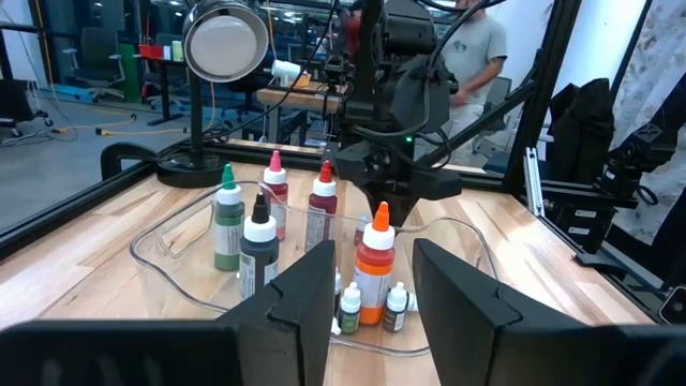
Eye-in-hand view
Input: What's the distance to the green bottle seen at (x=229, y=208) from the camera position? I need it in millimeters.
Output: roughly 367mm
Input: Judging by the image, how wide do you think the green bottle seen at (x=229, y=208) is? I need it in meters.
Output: roughly 0.030m
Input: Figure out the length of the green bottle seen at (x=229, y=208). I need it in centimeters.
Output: roughly 12.0cm
